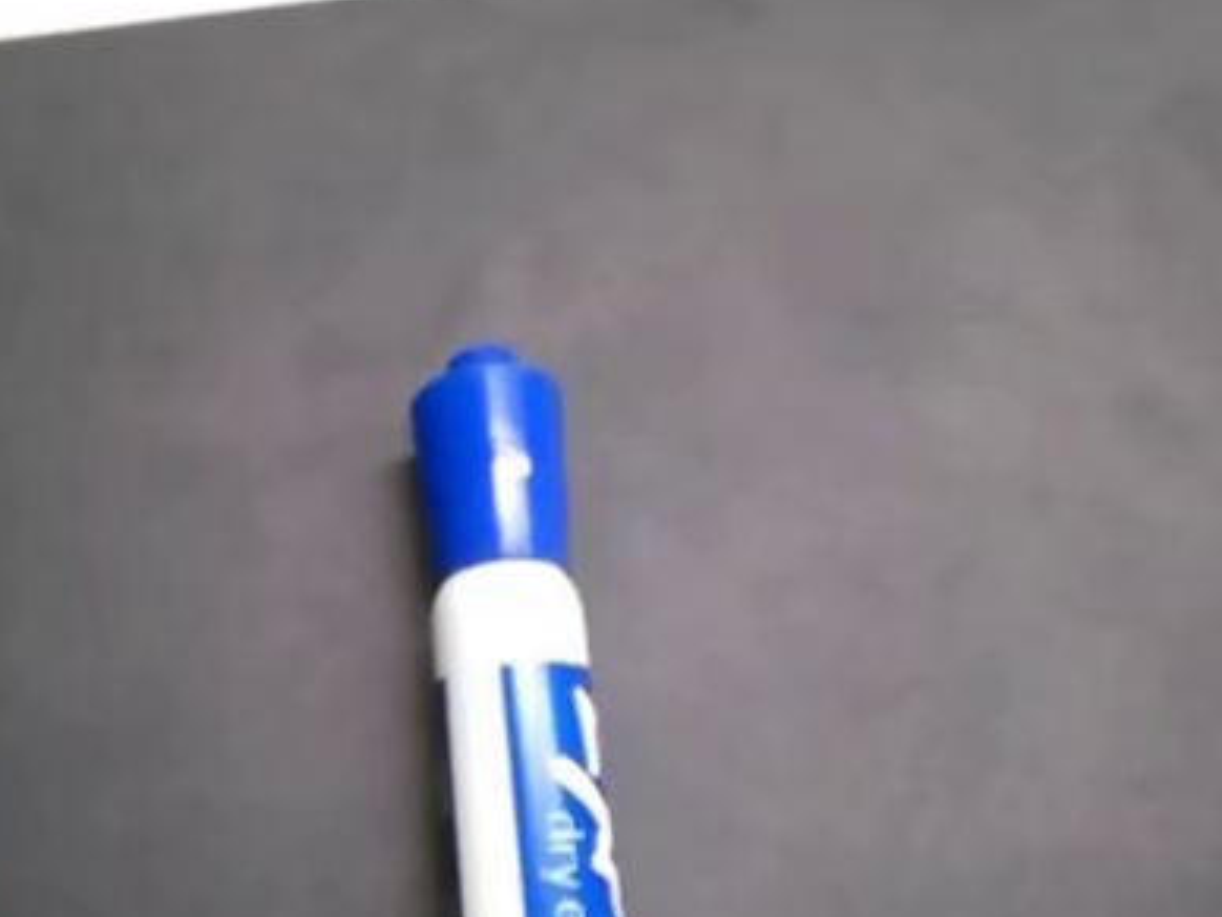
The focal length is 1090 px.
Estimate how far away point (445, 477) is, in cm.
12.1
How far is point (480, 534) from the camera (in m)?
0.118
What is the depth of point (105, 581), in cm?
13.5
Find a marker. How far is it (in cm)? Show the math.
Position in the image: (533, 827)
Edges: (457, 861), (611, 847)
Size in pixels = sqrt((611 - 457)^2 + (861 - 847)^2) = 155 px
True size ≈ 1.6 cm
Depth = focal length * true size / size in pixels = 1090 * 1.6 / 155 = 11.3 cm
